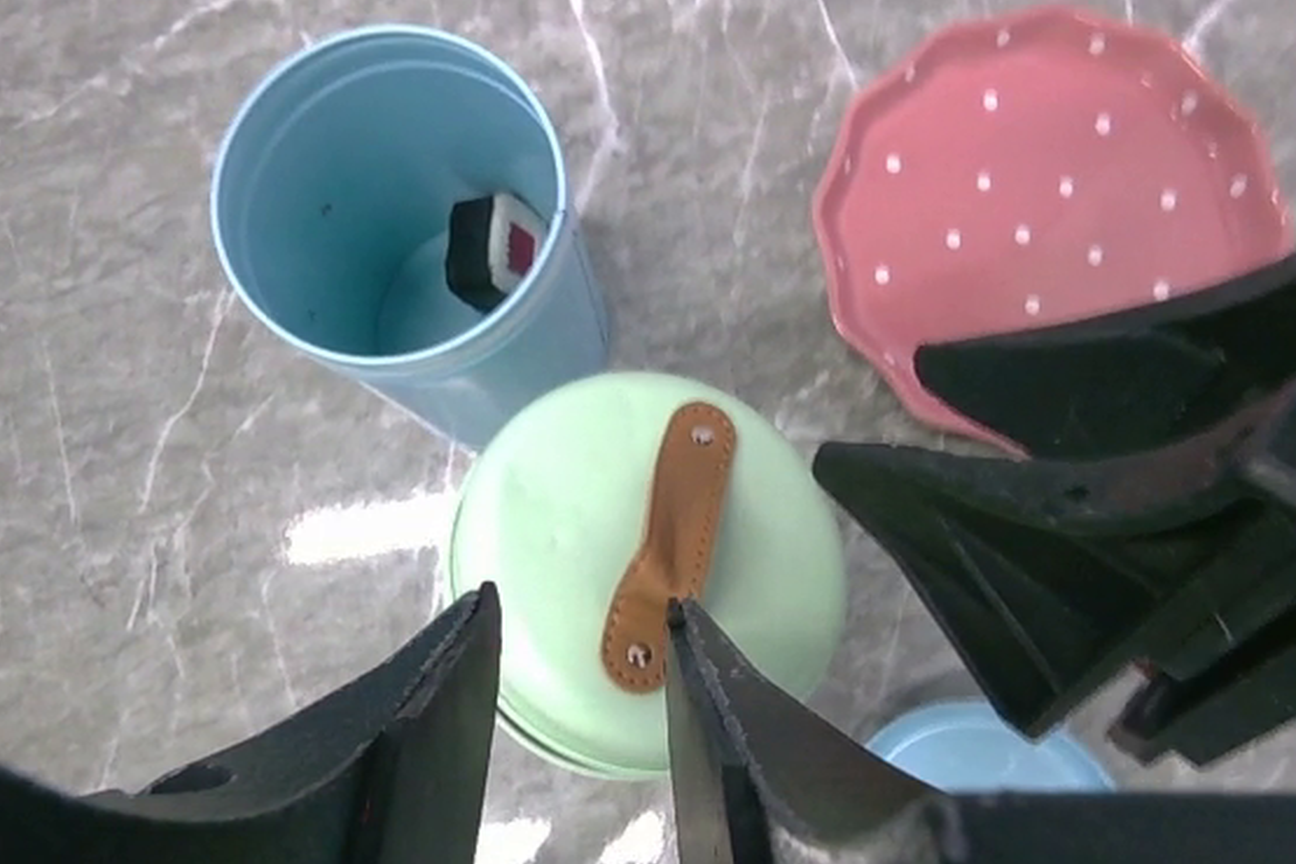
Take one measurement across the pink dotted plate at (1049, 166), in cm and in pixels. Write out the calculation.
Actual size ≈ 19.1 cm
Edge pixels: (841, 330), (1206, 77)
Apparent size = √((1206 − 841)² + (330 − 77)²) = 444 px
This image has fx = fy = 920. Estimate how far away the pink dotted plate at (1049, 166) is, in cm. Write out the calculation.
Depth = focal length × actual size ÷ apparent size = 920 × 19.1 ÷ 444 = 39.6 cm
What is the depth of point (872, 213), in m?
0.404
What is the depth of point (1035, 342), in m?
0.210
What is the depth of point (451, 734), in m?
0.108
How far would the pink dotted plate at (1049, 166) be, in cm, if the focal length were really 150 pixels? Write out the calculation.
Depth = focal length × actual size ÷ apparent size = 150 × 19.1 ÷ 444 = 6.5 cm
